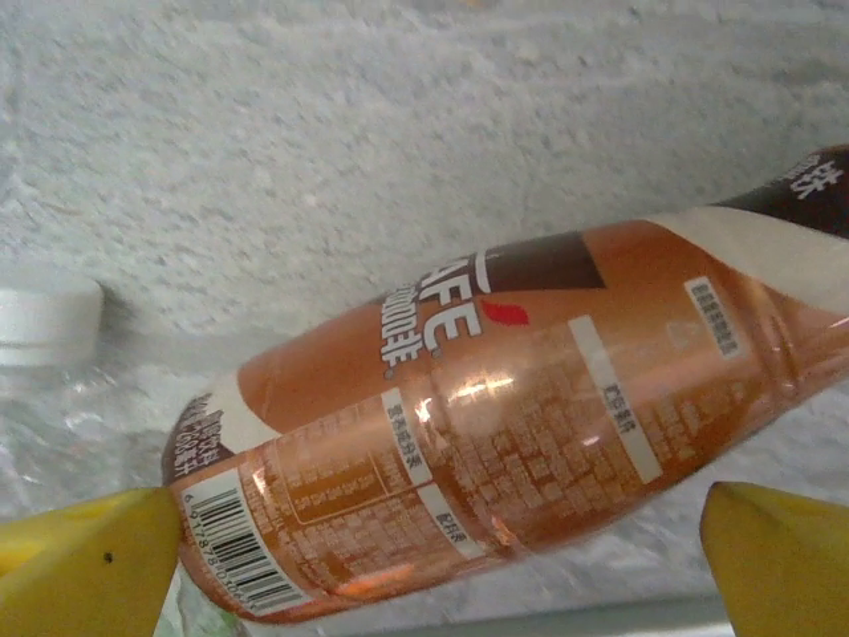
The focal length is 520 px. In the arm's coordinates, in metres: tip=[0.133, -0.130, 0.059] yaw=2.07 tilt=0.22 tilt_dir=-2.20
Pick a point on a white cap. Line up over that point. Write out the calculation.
White cap: at (51, 308)
Where the gripper would land: (438, 515)
Gap right in the image ≈ -0.095 m
Gap up in the image ≈ 0.030 m
Image right, in the arm's axes = (cos(yaw), sin(yaw)) = (cos(2.07), sin(2.07)) = (-0.479, 0.878)
Image up, in the arm's axes = (-sin(yaw), cos(yaw)) = (-0.878, -0.479)
Move = gap right × image right + gap up × image up = -0.095 × (-0.479, 0.878) + 0.030 × (-0.878, -0.479) = (0.019, -0.098) m
Goal = tip + move = (0.133, -0.130) + (0.019, -0.098) = (0.152, -0.228) m
Length of the move = √(0.019² + (-0.098)²) = 0.100 m
Already lined up (within 0.02 m)? 0.100 ≥ 0.02, so no
